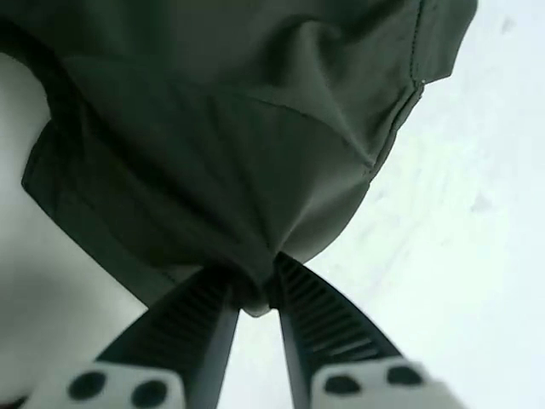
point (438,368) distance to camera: 23.1 cm
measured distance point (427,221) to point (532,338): 10.9 cm
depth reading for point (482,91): 21.7 cm
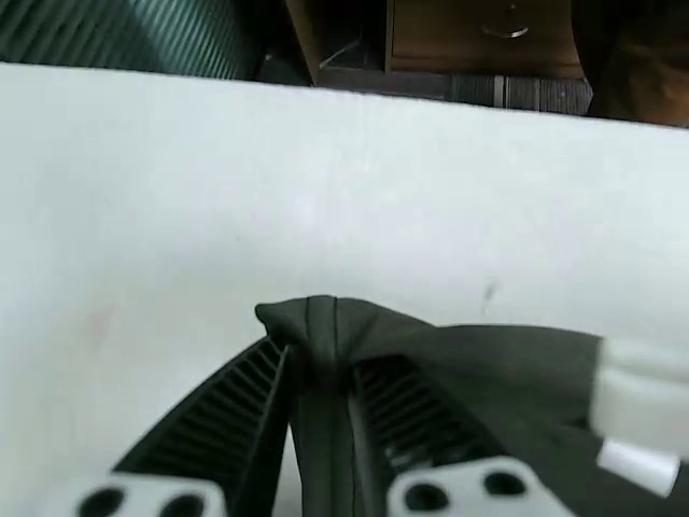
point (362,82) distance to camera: 126.9 cm
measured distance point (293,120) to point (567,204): 16.3 cm
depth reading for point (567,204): 26.4 cm
